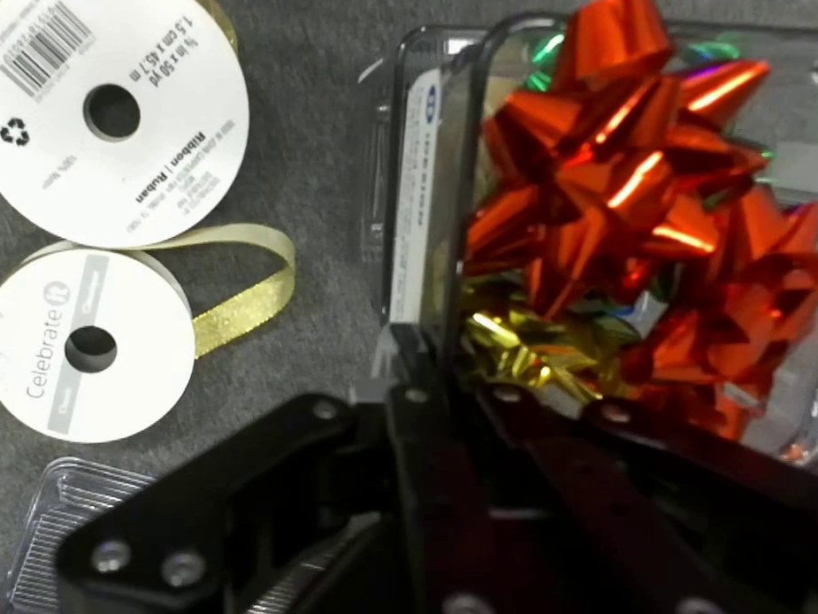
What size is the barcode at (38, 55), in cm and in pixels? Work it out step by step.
True size: about 3.1 cm
Endpoints: (14, 82), (76, 16)
Size in pixels = sqrt((76 - 14)^2 + (82 - 16)^2) = 91 px
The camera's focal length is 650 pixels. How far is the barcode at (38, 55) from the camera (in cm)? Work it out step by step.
Depth = focal length * true size / size in pixels = 650 * 3.1 / 91 = 22.1 cm
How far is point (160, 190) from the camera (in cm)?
24.5
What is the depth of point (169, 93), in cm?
23.5
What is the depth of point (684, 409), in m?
0.14
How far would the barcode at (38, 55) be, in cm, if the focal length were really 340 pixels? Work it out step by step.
Depth = focal length * true size / size in pixels = 340 * 3.1 / 91 = 11.6 cm
